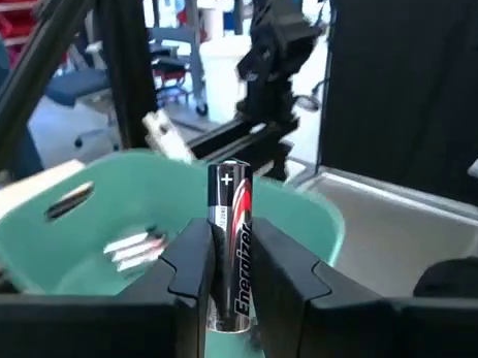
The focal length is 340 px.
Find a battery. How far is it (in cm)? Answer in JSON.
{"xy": [229, 173], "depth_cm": 9.9}
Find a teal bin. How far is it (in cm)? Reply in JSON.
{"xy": [149, 193], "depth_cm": 30.3}
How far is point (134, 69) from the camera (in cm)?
28.4
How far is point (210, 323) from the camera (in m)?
0.092
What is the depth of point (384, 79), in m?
1.493
